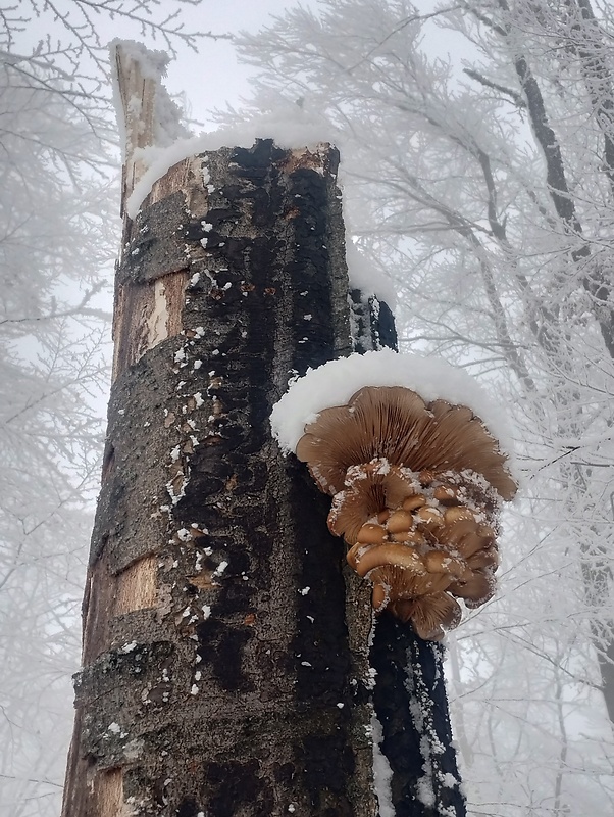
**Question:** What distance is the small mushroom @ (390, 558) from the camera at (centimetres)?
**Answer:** 76.8 centimeters

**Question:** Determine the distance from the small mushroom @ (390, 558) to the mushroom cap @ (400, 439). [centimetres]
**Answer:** 11.5 centimeters

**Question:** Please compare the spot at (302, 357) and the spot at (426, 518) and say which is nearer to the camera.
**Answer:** The spot at (426, 518)

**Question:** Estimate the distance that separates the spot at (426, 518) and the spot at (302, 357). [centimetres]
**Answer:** 22.9 centimeters

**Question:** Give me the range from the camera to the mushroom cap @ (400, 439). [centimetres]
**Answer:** 82.7 centimeters

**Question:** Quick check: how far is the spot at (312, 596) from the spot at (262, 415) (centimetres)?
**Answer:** 18.6 centimeters

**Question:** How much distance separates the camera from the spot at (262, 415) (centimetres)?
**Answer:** 89.1 centimeters

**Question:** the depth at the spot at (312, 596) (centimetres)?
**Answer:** 81.0 centimeters

